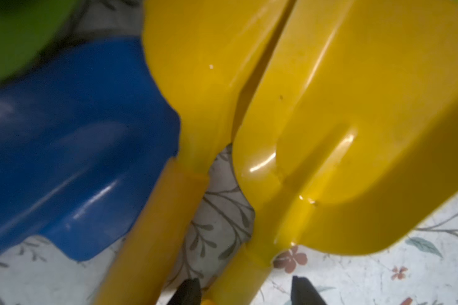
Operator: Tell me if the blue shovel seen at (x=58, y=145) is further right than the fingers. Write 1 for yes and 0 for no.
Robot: 0
